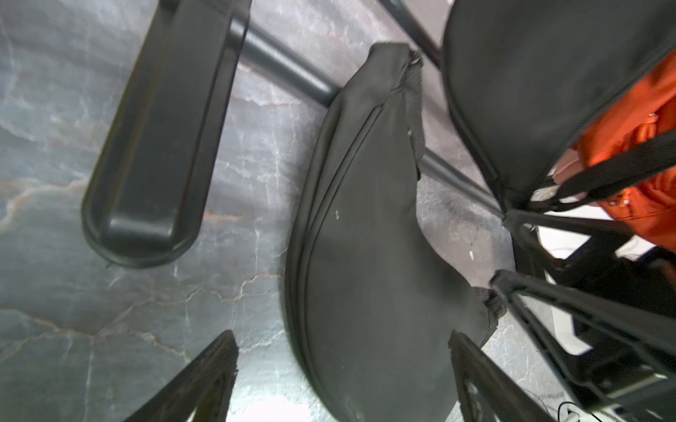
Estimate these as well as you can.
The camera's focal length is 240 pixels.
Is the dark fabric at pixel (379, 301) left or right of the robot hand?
right
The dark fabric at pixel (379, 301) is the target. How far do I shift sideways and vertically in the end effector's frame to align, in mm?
right: 25mm, down: 42mm
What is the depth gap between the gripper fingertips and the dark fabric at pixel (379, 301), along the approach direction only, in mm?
59mm
